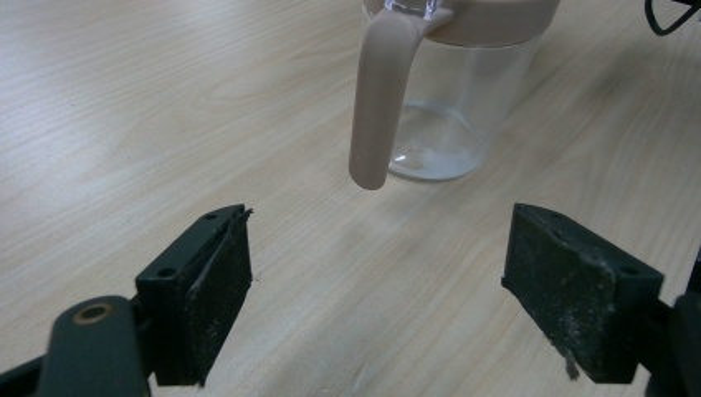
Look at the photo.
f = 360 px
### What's the distance to the point at column 48, row 323 from the camera position? Round it.
13 centimetres

### How far from the camera would you say the point at column 96, row 144 is? Round it.
19 centimetres

### Which of these is closer to the viewer: the point at column 157, row 288 or the point at column 83, row 134?
The point at column 157, row 288

### Is the point at column 614, row 321 at less than 8.3 centimetres from the camera?
Yes

